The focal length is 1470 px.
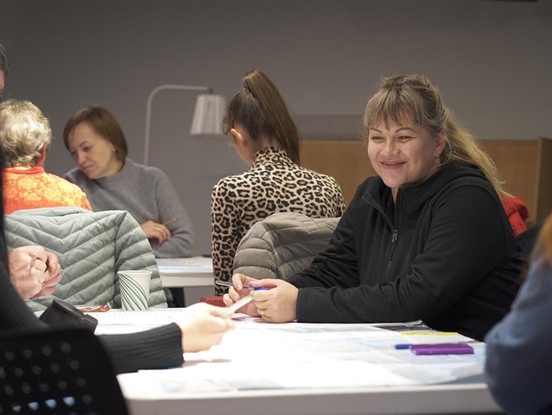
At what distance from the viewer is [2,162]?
2.46 metres

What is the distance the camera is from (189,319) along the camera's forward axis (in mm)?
2654

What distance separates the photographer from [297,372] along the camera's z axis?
2381 millimetres

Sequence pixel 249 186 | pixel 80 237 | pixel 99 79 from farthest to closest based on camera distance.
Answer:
pixel 99 79 > pixel 249 186 > pixel 80 237

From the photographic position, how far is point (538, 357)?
6.27ft

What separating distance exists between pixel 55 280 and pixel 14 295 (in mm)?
1338

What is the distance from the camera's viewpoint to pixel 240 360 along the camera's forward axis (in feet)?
8.51

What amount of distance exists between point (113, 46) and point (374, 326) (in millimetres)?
9461

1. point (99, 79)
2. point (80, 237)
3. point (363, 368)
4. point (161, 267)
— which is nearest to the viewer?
point (363, 368)

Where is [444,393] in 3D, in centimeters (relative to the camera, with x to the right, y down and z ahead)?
(25, 28, 220)

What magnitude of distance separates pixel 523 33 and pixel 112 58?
3.68m

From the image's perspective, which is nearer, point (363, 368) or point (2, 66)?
point (363, 368)

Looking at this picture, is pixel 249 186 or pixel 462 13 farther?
pixel 462 13

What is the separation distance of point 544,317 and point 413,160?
2112 mm

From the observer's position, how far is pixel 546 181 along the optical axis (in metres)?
11.3

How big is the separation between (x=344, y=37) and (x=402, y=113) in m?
9.09

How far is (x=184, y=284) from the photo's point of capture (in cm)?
580

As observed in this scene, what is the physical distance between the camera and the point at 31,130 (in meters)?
5.33

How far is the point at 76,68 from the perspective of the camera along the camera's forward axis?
1250cm

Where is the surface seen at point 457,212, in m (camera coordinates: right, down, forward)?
(0.45, 0.01, 3.65)

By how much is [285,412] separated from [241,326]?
1240 mm

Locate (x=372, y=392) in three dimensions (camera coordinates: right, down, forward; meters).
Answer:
(0.14, 0.27, 2.16)

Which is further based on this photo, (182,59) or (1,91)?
(182,59)
